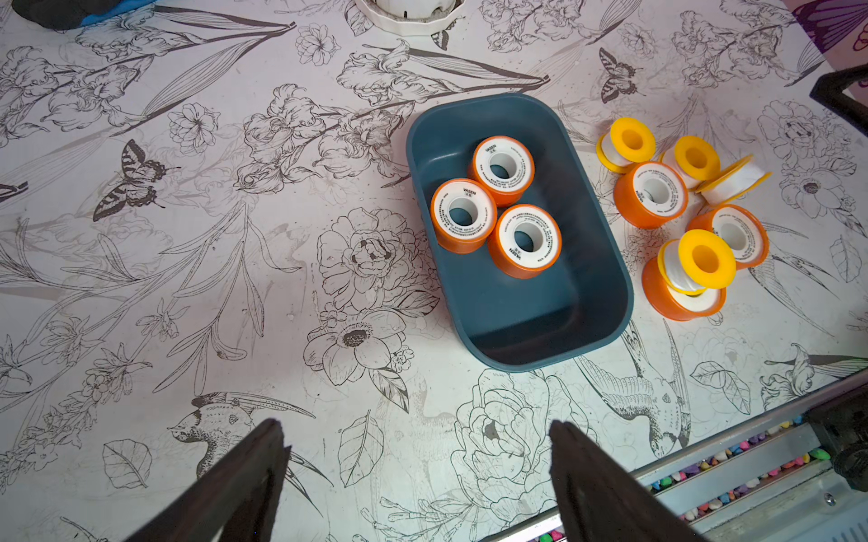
Q: how far are the fingertips from the orange spool at (x=709, y=301)? [inches] Answer in a sentence. Answer: The gap from the gripper tips to the orange spool at (x=709, y=301) is around 14.6 inches.
